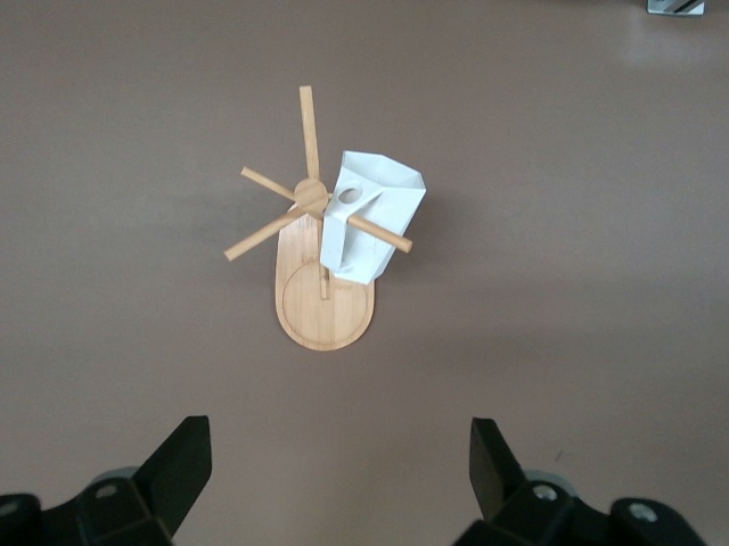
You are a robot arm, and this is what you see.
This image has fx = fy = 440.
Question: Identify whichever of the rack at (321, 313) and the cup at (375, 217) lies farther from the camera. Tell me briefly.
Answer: The more distant is the rack.

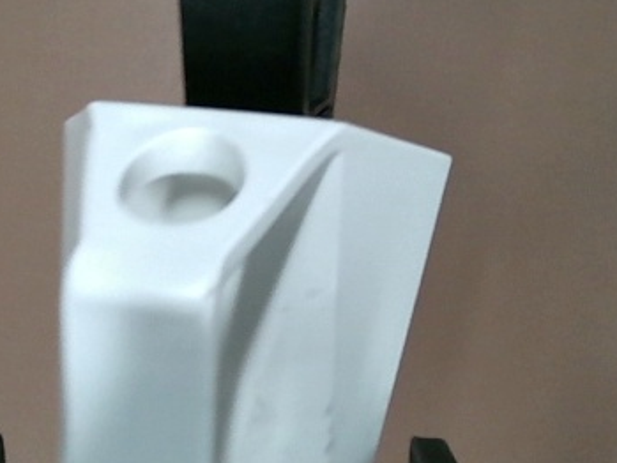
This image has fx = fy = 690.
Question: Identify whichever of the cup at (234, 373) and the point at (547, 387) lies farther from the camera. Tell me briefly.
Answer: The more distant is the point at (547, 387).

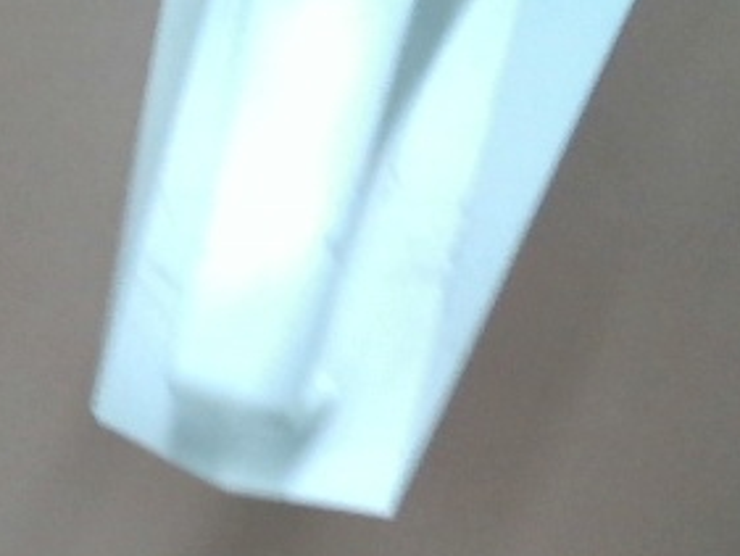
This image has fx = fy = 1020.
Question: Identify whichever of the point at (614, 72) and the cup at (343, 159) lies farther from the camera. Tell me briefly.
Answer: The more distant is the point at (614, 72).

